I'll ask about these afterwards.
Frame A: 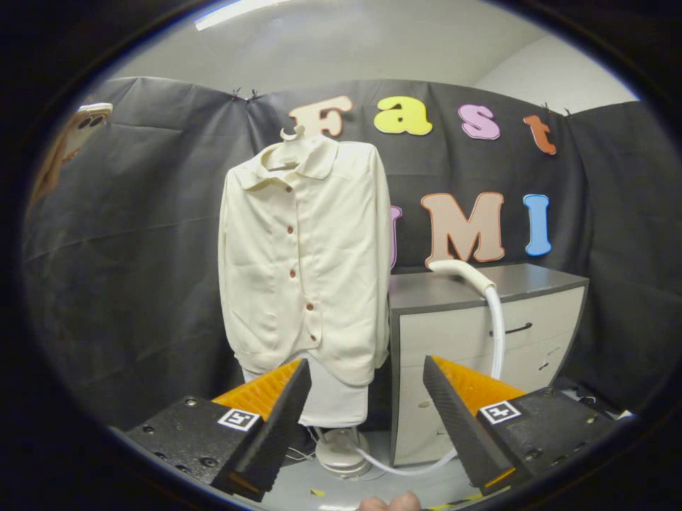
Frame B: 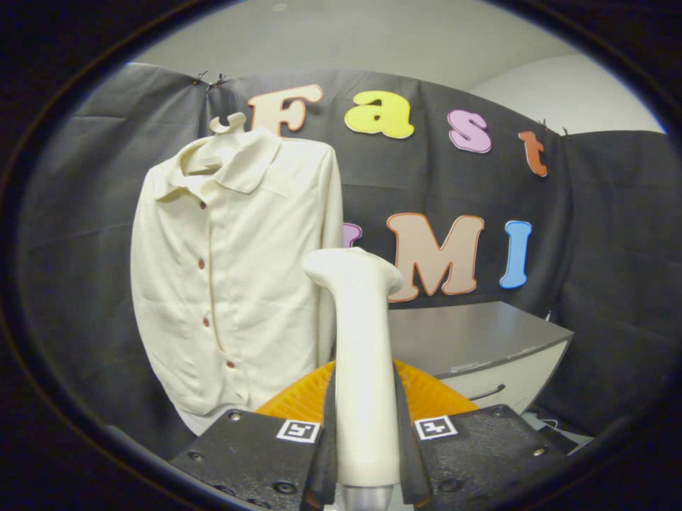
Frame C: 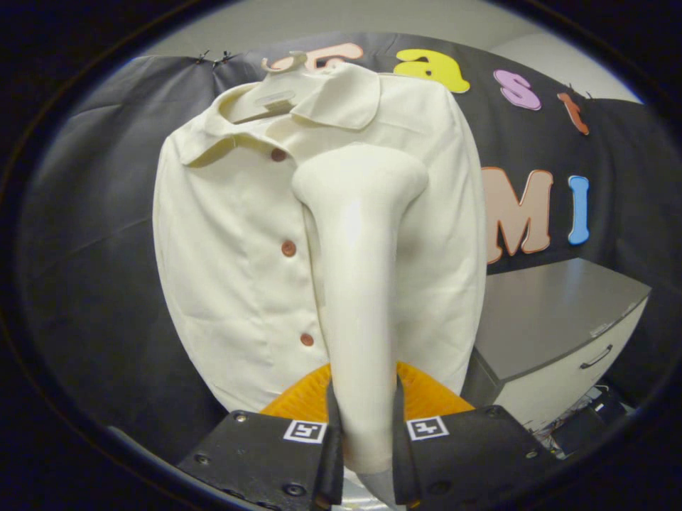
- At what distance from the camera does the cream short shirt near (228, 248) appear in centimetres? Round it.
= 22
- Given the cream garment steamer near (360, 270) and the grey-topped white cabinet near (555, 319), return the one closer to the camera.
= cream garment steamer
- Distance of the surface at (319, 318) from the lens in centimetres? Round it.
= 21
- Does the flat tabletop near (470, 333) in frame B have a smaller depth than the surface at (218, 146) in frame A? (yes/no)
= yes
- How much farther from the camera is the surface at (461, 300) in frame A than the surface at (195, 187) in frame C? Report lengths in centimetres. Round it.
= 19
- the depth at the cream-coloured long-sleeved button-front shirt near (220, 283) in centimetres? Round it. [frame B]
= 31
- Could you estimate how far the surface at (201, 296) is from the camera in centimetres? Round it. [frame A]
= 63
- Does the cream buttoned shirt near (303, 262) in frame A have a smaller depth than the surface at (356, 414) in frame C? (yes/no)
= no
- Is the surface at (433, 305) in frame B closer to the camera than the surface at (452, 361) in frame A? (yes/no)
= no
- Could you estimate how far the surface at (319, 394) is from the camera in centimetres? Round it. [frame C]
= 10
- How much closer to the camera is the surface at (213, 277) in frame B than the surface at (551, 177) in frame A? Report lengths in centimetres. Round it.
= 35
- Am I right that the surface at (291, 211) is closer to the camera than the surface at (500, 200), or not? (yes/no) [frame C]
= yes
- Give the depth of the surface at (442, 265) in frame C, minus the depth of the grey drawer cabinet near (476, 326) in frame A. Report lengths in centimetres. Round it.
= -20
